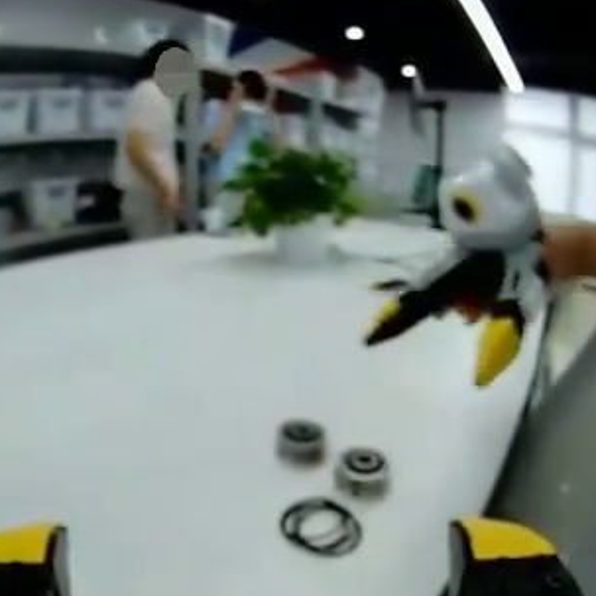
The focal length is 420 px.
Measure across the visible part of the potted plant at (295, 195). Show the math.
True span ≈ 26.0 cm
Edges: (248, 163), (336, 224)
Span in pixels = √((336 − 248)² + (224 − 163)²) = 107 px
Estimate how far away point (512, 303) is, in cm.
25.9
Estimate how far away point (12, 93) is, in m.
1.662
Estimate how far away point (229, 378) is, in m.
0.456
